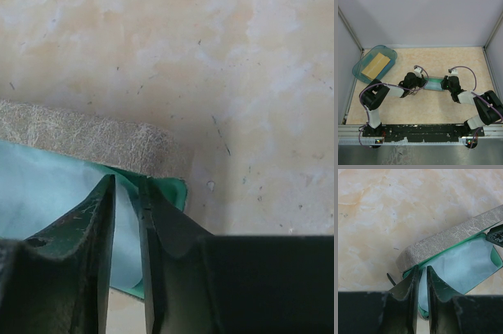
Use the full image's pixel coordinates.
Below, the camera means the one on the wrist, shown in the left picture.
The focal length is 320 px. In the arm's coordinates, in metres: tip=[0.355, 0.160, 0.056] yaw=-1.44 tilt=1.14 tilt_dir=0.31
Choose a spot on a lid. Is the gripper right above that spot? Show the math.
Lid: at (37, 133)
Going straight down, the gripper lands at: (126, 183)
Gap right in the image ≈ -0.018 m
Gap up in the image ≈ 0.015 m
Image right, in the arm's axes = (cos(yaw), sin(yaw)) = (cos(-1.44), sin(-1.44)) = (0.130, -0.991)
Image up, in the arm's axes = (-sin(yaw), cos(yaw)) = (0.991, 0.130)
Move = gap right × image right + gap up × image up = -0.018 × (0.130, -0.991) + 0.015 × (0.991, 0.130) = (0.013, 0.020) m
New position = tip + move = (0.355, 0.160) + (0.013, 0.020) = (0.368, 0.180) m
Distance to move = √(0.013² + 0.020²) = 0.024 m
Lined up (within 0.02 m)? 0.024 ≥ 0.02, so no
